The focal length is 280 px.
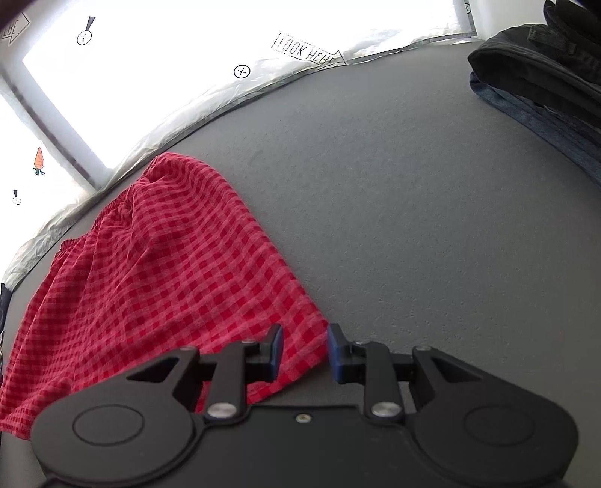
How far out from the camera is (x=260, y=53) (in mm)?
398

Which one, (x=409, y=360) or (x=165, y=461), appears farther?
(x=409, y=360)

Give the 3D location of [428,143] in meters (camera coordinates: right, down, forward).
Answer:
(0.125, -0.119, 0.249)

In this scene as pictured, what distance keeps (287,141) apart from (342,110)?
0.087 metres

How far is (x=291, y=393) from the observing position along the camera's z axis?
15.3 centimetres

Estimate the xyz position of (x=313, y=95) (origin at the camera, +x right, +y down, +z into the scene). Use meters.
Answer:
(0.011, -0.250, 0.375)

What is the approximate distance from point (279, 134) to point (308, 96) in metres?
0.105

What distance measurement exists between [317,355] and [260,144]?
0.924ft

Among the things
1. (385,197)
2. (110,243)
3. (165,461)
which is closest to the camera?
(165,461)

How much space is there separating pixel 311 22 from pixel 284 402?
54.7cm

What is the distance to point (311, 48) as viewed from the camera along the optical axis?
403 mm

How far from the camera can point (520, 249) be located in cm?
16.5

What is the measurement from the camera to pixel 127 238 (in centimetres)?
29.2

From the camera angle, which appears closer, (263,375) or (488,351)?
(263,375)

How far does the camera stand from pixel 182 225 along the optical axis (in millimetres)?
260

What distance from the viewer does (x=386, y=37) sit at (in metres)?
0.383

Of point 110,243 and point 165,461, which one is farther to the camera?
point 110,243

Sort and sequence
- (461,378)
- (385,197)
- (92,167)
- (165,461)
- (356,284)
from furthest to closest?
1. (92,167)
2. (385,197)
3. (356,284)
4. (461,378)
5. (165,461)

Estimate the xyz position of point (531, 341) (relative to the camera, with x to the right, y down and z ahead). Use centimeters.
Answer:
(14.6, 5.3, 13.1)

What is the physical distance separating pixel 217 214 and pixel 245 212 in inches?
1.36

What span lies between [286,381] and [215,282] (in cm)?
9.1

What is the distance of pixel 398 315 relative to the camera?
17.3 centimetres

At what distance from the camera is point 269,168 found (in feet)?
0.982
